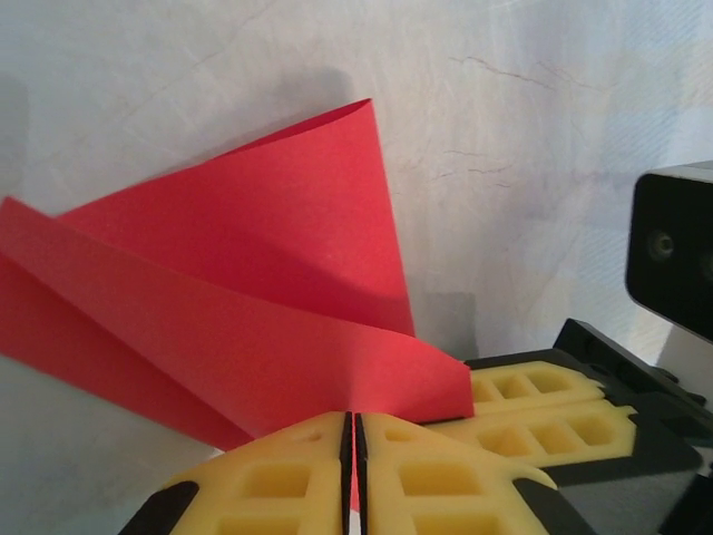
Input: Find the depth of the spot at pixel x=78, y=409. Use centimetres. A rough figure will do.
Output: 7
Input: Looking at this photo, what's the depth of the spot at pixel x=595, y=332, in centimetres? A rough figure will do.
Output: 16
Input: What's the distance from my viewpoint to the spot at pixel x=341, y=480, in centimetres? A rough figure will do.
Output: 7
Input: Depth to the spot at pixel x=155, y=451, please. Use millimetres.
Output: 81
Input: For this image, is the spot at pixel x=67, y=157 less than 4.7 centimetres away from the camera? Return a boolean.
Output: false
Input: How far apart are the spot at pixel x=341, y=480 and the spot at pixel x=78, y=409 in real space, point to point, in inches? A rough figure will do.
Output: 2
